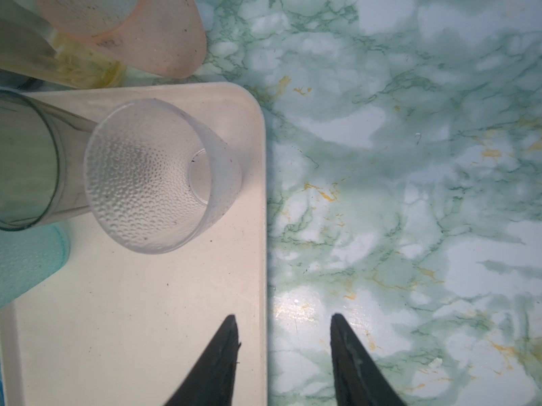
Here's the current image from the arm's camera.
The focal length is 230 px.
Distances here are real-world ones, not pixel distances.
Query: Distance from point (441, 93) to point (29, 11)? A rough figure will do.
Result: 10 inches
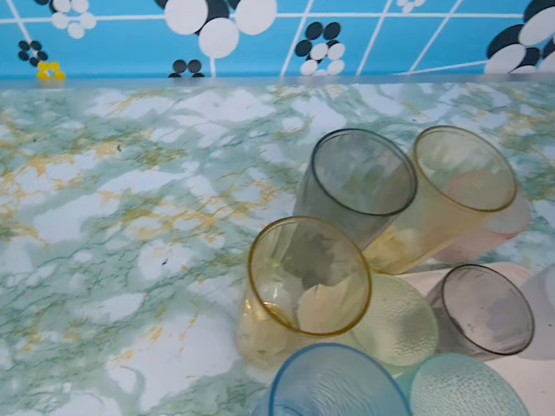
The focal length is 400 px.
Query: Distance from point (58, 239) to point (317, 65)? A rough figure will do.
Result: 17 inches
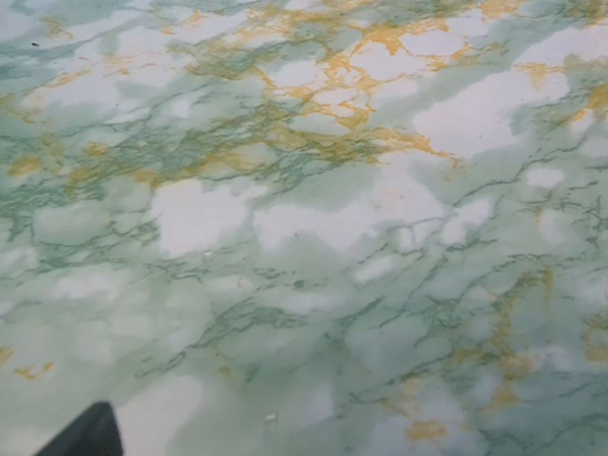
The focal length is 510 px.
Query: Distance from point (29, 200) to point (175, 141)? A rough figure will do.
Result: 3 inches
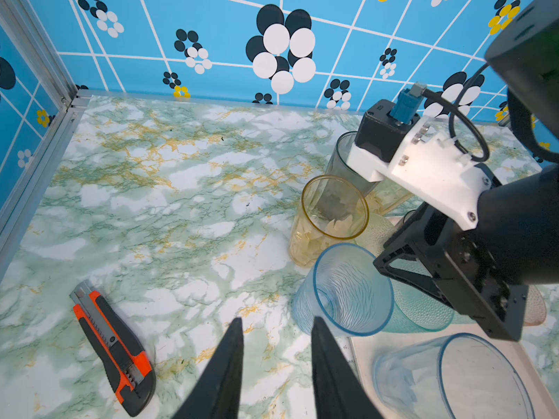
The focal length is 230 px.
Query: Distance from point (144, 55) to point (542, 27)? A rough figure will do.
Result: 23 inches
